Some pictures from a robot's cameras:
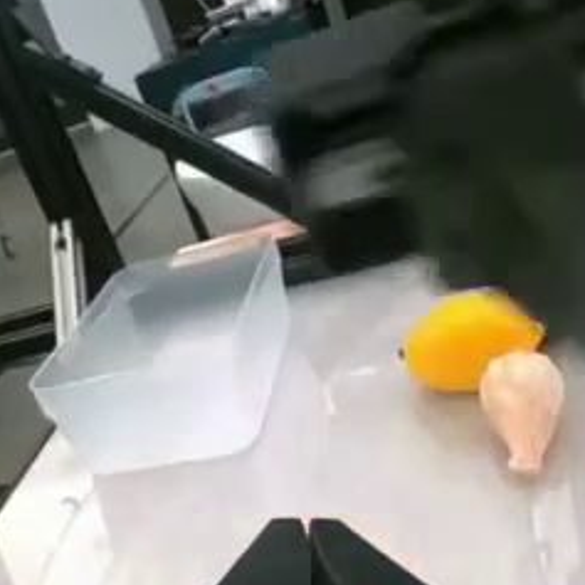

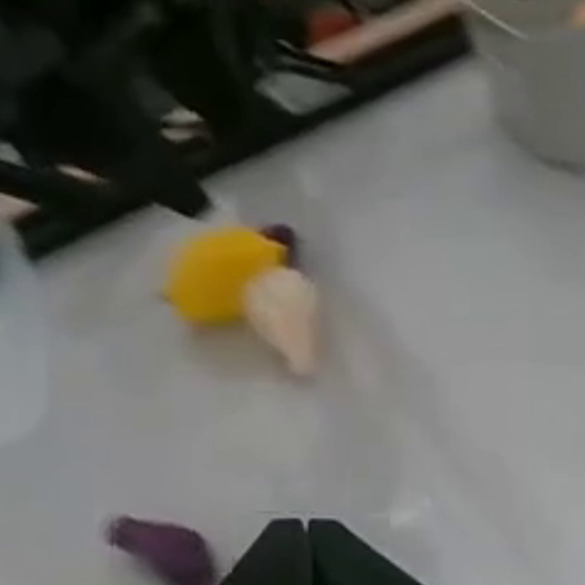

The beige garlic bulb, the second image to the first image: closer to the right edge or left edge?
right edge
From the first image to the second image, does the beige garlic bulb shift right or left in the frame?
left
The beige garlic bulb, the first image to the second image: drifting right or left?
left
